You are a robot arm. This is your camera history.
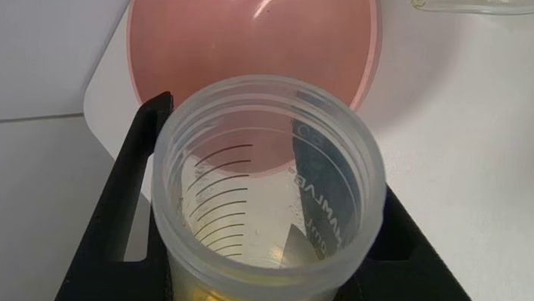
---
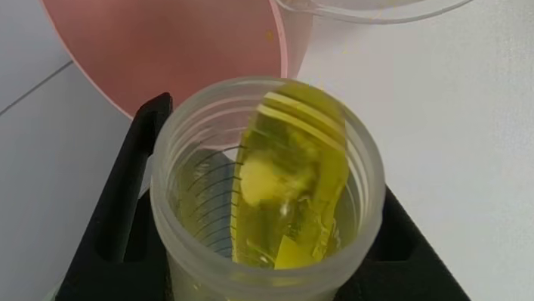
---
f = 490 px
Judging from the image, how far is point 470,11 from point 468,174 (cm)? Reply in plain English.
Roughly 9.4 cm in a straight line.
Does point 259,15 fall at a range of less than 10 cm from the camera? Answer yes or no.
no
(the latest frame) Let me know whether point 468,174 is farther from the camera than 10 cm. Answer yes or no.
yes
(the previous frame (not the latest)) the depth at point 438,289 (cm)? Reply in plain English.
Roughly 7.8 cm.
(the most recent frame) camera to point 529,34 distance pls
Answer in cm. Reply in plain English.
Depth: 21.3 cm.
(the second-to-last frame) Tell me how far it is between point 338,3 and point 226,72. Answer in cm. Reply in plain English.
Just about 8.5 cm.
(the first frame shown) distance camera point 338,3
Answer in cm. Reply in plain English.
Close to 28.0 cm.
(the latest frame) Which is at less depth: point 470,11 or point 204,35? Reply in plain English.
Point 470,11, it seems.
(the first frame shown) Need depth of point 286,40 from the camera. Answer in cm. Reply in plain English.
It's roughly 30.8 cm from the lens.
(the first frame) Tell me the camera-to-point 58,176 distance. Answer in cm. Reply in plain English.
47.8 cm, roughly.
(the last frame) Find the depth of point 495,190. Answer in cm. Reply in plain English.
It's 27.4 cm away.
